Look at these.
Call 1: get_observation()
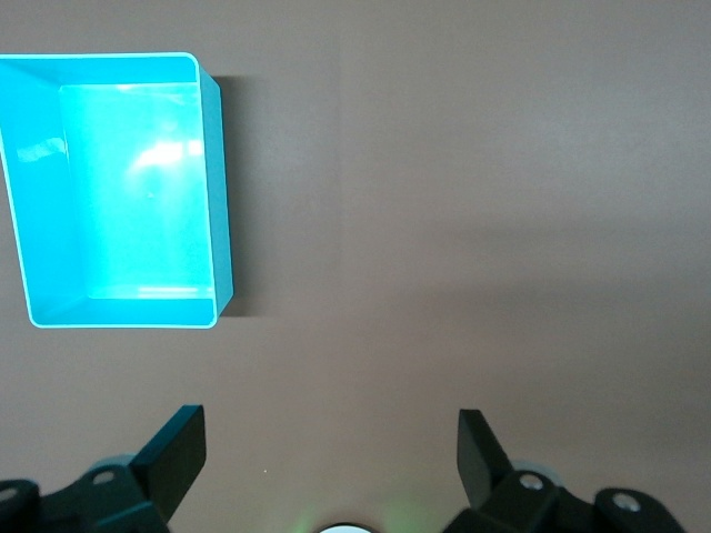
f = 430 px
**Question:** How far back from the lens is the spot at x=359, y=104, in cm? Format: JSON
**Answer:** {"answer_cm": 58}

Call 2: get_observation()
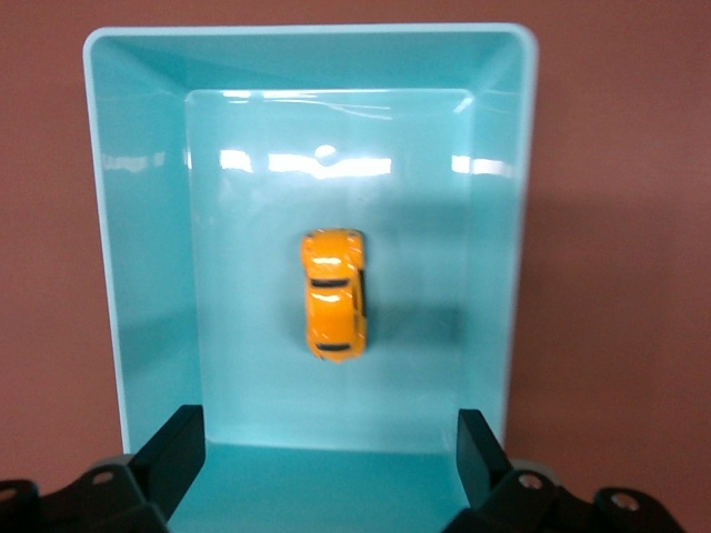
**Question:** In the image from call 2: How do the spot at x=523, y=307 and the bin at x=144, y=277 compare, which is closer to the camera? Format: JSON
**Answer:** {"answer": "bin at x=144, y=277"}

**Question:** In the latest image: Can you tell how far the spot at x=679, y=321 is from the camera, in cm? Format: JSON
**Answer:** {"answer_cm": 34}

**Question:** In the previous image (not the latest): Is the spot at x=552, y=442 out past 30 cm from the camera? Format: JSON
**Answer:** {"answer": true}

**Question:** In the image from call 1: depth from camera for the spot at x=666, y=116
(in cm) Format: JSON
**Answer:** {"answer_cm": 57}

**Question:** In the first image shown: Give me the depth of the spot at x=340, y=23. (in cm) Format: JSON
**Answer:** {"answer_cm": 55}

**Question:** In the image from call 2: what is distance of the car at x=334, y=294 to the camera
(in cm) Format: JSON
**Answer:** {"answer_cm": 31}

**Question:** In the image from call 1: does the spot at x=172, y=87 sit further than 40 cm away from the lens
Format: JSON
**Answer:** {"answer": true}

